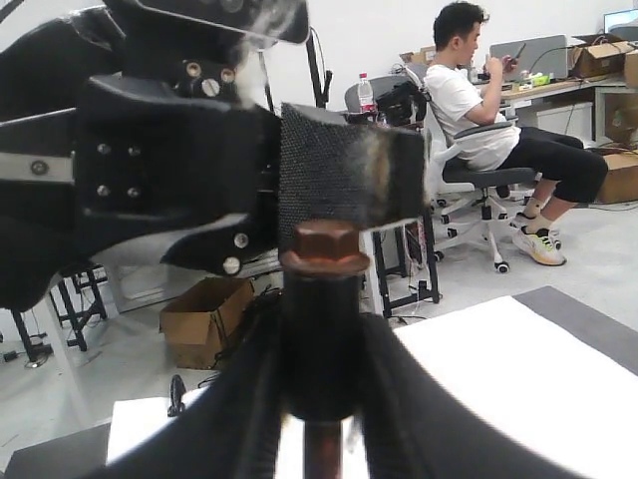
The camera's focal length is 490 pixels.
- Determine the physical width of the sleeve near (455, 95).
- 0.17m
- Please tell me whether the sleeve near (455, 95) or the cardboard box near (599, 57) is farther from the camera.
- the cardboard box
